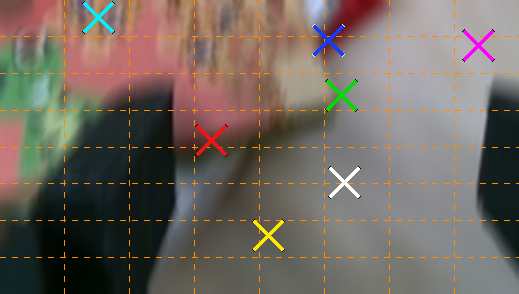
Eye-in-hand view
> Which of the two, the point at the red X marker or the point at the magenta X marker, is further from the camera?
The point at the magenta X marker.
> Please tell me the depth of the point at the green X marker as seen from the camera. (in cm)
The point at the green X marker sits about 14.5 cm away.
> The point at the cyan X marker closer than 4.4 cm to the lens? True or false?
false
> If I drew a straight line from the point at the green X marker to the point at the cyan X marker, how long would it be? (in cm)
Somewhere around 6.5 cm.
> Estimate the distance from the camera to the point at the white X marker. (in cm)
13.6 cm from the camera.
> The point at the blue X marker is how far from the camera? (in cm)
Around 14.9 cm.
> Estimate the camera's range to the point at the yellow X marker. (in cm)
13.2 cm, roughly.
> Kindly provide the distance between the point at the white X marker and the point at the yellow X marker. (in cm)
~2.2 cm
